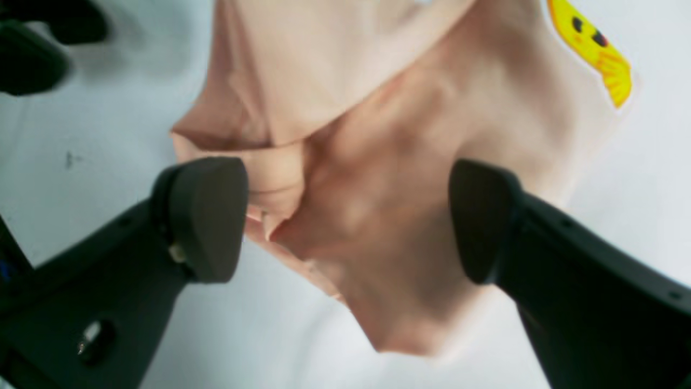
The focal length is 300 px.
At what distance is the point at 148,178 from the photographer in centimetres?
24.4

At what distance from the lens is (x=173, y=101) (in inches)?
9.67

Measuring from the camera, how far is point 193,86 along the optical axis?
0.24 meters
